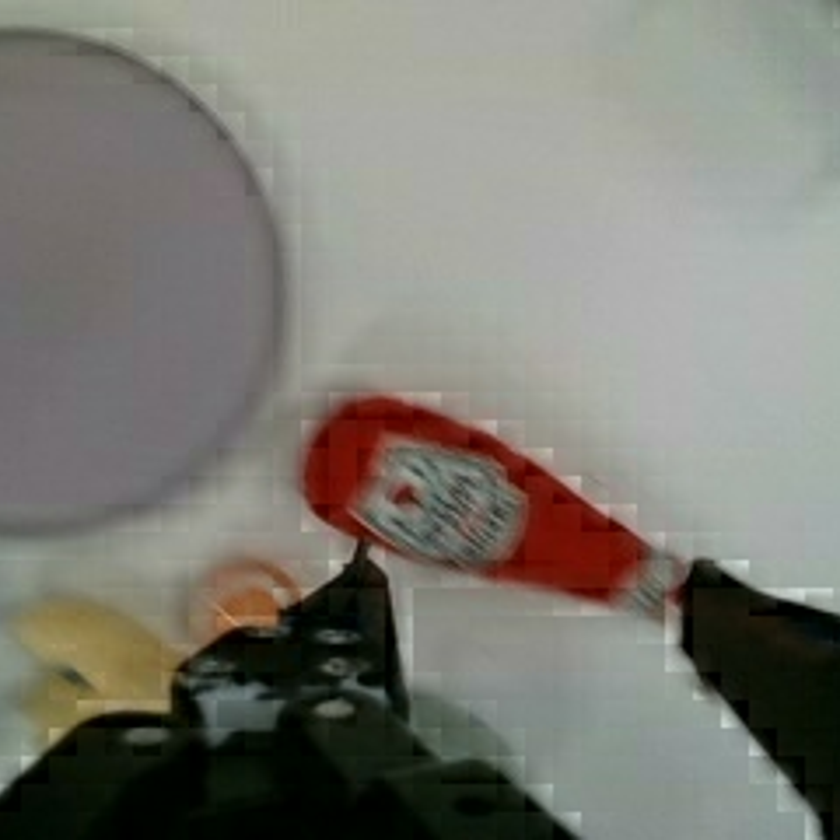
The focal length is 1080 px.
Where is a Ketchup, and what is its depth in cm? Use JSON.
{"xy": [463, 509], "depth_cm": 51.0}
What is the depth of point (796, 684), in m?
0.144
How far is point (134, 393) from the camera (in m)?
0.533
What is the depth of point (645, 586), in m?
0.509
